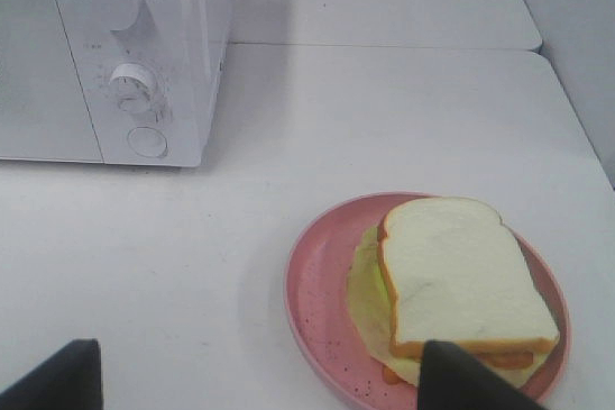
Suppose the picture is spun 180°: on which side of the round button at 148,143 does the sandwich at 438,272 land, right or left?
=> left
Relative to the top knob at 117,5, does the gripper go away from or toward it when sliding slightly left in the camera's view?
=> toward
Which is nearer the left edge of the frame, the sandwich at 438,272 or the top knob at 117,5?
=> the top knob
